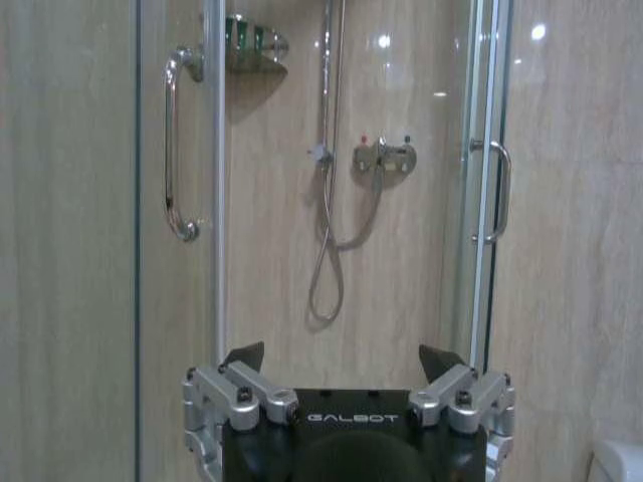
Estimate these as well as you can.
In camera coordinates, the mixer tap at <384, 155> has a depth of 1029mm.
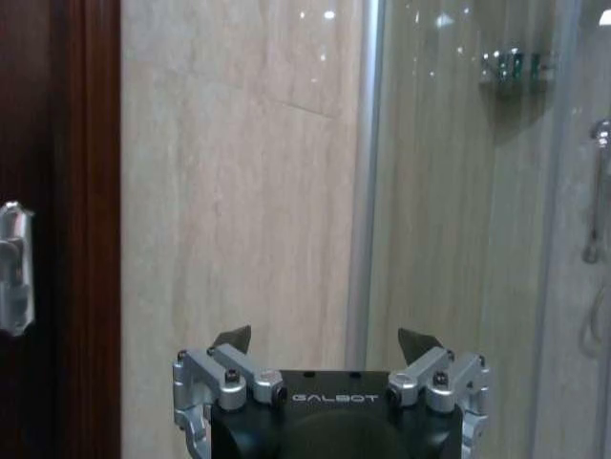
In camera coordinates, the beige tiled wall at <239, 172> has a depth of 550mm.
